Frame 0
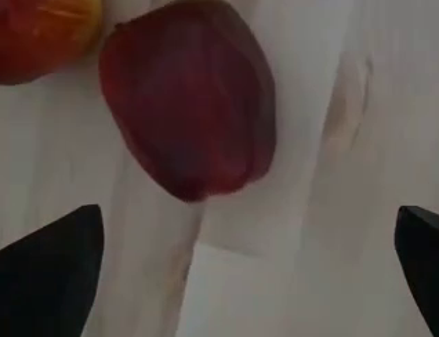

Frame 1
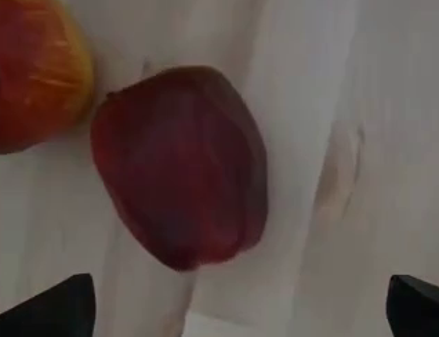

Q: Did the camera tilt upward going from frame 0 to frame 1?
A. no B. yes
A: B
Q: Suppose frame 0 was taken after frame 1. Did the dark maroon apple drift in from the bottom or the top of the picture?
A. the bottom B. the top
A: A
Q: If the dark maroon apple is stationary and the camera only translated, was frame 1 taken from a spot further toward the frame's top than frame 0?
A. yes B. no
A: A
